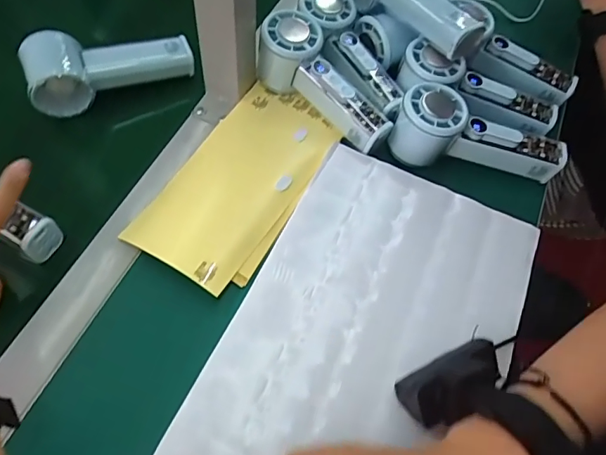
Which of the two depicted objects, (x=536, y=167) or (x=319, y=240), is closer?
(x=319, y=240)

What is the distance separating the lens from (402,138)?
1.411 ft

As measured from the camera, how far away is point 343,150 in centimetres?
43.9

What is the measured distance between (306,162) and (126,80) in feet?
0.639

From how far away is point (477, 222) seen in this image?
41.8 cm

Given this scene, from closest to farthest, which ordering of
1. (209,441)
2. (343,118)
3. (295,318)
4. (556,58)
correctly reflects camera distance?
(209,441), (295,318), (343,118), (556,58)

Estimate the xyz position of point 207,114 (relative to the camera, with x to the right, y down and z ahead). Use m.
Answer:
(-0.095, -0.111, 0.463)

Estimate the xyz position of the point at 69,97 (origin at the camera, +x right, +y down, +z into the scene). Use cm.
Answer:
(-21.7, -12.1, 43.3)

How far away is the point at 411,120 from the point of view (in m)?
0.411

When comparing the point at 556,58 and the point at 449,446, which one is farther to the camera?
the point at 556,58

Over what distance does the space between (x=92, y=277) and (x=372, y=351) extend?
22.6 cm

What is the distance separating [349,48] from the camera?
45.8 cm

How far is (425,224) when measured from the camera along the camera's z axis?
406 mm

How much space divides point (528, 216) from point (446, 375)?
9.18 inches

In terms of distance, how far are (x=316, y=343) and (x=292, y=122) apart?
219 millimetres

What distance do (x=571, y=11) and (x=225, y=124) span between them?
43.4 centimetres

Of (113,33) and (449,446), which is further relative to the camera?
(113,33)

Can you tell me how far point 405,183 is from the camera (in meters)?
0.427

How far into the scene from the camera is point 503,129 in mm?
430

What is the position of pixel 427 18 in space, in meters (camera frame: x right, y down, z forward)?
(0.114, -0.192, 0.433)

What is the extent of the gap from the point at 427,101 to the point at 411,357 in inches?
8.62

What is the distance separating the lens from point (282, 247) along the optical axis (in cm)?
38.6

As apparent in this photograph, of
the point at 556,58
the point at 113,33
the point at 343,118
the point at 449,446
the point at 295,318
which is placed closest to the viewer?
the point at 449,446
